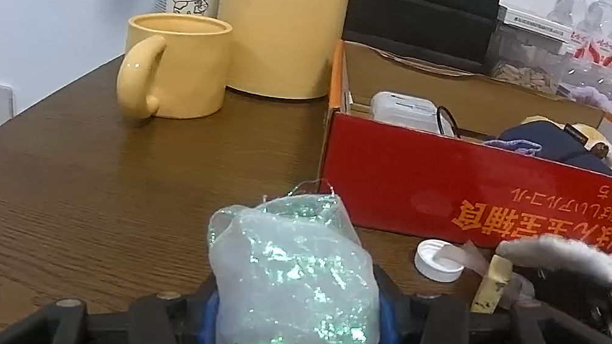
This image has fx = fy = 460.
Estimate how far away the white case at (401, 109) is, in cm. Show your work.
Actual span ≈ 5.6 cm
Edges: (371, 103), (436, 117)
Apparent span = √((436 − 371)² + (117 − 103)²) = 66 px
Distance = focal length × actual span / apparent span = 460 × 5.6 / 66 = 39.0 cm
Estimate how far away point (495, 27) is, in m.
0.544
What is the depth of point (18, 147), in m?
0.292
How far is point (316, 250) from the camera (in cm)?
12.0
